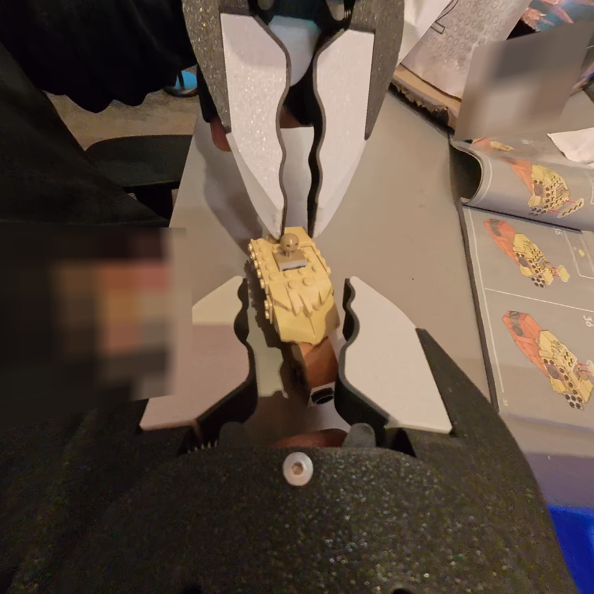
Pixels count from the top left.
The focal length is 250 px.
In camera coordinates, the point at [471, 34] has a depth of 28.4 centimetres.
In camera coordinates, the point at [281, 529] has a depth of 4.2 centimetres.
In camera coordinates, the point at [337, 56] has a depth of 11.2 centimetres.
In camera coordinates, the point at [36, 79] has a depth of 21.9 centimetres.
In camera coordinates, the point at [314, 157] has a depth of 12.8 centimetres.
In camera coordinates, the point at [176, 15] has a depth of 17.6 centimetres.
